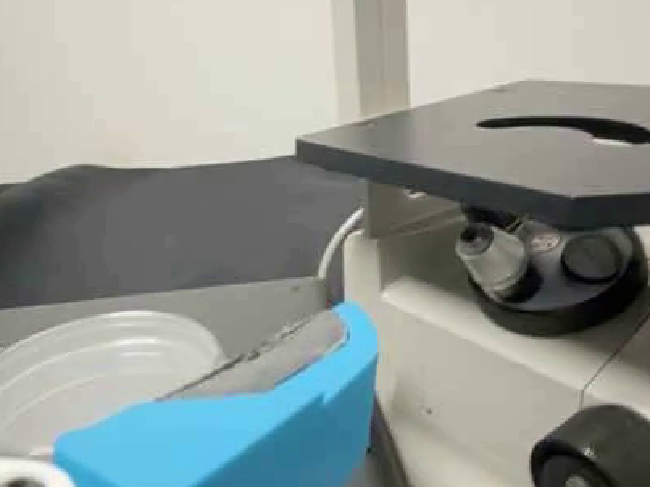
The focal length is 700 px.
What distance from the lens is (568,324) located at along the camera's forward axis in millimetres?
310

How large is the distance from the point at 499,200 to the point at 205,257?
1.713 ft

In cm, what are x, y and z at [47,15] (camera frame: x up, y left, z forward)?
(36.4, 44.2, 109.3)

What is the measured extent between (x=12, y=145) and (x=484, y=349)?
1.06 meters

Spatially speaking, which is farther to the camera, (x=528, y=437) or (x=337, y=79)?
(x=337, y=79)

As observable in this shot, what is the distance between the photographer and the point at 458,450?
1.179 feet

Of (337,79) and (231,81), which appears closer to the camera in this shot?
(337,79)

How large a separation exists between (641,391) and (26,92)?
1100 mm

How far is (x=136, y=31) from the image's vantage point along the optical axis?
1105mm

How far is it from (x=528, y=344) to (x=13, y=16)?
3.459 ft

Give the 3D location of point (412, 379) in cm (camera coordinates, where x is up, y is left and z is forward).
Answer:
(-7.2, -4.5, 37.5)

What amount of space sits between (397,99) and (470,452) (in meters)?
0.20

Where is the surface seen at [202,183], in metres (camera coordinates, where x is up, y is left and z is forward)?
(0.090, 0.182, 1.031)

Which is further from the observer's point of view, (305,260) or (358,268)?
(305,260)

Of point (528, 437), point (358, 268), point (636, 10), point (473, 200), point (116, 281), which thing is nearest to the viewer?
point (473, 200)

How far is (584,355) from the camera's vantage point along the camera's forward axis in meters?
0.30

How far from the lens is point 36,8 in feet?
3.58

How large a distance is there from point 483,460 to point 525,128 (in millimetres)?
159

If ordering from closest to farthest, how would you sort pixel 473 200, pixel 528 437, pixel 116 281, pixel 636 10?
pixel 473 200
pixel 528 437
pixel 116 281
pixel 636 10

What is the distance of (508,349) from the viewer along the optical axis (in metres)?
0.32

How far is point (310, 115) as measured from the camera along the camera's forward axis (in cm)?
115.7

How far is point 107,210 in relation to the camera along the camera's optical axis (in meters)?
0.92

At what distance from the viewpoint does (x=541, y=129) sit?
0.32m
